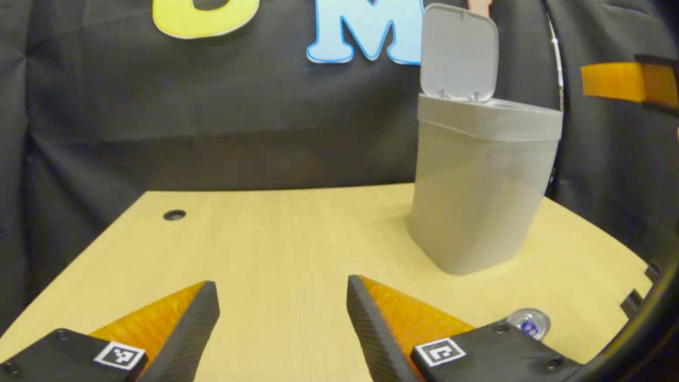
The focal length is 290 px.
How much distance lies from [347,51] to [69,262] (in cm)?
138.3

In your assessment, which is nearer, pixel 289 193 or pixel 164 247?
pixel 164 247

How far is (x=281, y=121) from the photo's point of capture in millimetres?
728

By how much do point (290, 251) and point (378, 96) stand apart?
0.535 m

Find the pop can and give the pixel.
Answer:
(528, 322)

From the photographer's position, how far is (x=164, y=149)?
67.3 cm

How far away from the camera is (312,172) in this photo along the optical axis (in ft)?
2.650

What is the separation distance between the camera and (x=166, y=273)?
0.391 meters

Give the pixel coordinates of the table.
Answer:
[262, 249]

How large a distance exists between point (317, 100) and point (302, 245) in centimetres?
44.3

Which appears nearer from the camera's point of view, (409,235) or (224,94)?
(409,235)

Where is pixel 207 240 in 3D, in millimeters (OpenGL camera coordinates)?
(-255, -118, -504)

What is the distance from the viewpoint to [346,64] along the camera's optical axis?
70.1 centimetres

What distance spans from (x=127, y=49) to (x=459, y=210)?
904 millimetres

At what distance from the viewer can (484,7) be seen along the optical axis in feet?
2.318

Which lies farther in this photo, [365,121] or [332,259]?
[365,121]

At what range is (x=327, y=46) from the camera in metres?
0.662

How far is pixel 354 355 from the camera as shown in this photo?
29.6cm

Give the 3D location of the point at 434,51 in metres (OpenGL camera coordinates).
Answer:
(0.205, 0.299, -0.473)

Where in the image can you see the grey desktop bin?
(480, 196)
